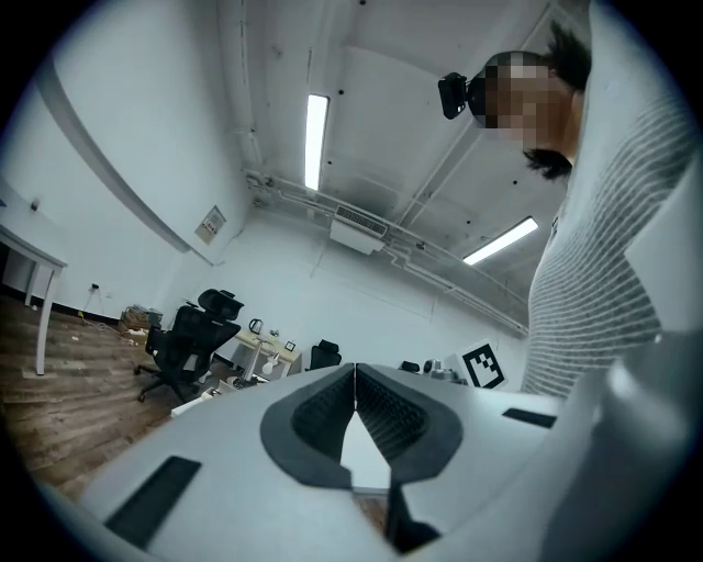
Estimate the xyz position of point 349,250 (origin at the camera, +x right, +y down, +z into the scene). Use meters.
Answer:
(-0.049, -0.626, 3.367)

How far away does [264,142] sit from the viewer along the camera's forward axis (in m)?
1.922

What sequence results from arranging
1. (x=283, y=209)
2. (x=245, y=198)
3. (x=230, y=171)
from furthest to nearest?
(x=283, y=209) > (x=245, y=198) > (x=230, y=171)

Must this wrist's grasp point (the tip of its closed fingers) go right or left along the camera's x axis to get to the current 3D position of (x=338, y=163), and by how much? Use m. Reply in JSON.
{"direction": "left", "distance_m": 0.218}

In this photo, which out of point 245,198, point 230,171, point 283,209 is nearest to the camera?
point 230,171

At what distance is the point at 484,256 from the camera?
201.6 centimetres

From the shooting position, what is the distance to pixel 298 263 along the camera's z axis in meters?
3.050

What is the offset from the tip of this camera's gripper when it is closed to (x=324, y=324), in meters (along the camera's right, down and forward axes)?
(-0.488, 0.699, 2.694)

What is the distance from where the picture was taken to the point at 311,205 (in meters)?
2.917

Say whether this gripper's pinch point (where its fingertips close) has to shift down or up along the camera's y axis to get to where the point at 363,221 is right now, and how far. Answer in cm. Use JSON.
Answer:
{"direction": "up", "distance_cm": 102.5}

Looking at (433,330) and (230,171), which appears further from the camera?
(433,330)

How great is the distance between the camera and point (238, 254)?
283.1 cm

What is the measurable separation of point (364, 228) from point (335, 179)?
1012 millimetres

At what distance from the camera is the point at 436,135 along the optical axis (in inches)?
56.84

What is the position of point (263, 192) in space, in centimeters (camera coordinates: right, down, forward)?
(-176.0, -175.4, 282.2)

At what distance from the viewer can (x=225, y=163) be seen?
1860mm

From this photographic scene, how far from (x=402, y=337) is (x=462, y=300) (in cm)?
162.1

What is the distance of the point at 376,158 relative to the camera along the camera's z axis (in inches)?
80.24

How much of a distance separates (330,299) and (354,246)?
1100mm

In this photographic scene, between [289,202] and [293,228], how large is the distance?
0.599 m

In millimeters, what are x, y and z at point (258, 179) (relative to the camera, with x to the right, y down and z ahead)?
(-1709, -1865, 2520)

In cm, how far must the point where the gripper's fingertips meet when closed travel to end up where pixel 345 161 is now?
284.3

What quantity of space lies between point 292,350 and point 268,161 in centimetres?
310.8

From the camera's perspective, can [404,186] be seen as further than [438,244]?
No

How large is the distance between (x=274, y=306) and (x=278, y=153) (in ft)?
8.494

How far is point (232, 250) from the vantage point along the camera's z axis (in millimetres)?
2814

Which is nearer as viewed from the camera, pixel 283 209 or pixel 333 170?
pixel 333 170
